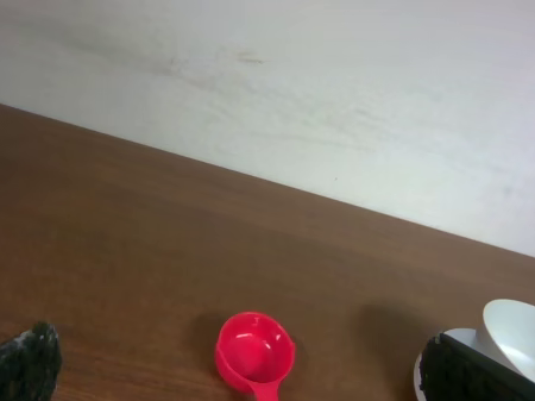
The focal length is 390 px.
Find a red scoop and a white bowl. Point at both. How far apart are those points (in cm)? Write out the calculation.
Red scoop: at (253, 346), depth ≈ 31.2 cm
White bowl: at (526, 338), depth ≈ 33.4 cm
Difference across the image ≈ 23.9 cm
Depth difference = 33.4 − 31.2 = 2.2 cm
Distance = √(difference across the image² + depth difference²) = √(23.9² + 2.2²) = 24.0 cm
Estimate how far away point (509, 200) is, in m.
0.616
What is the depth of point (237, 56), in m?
0.553
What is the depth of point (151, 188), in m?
0.505
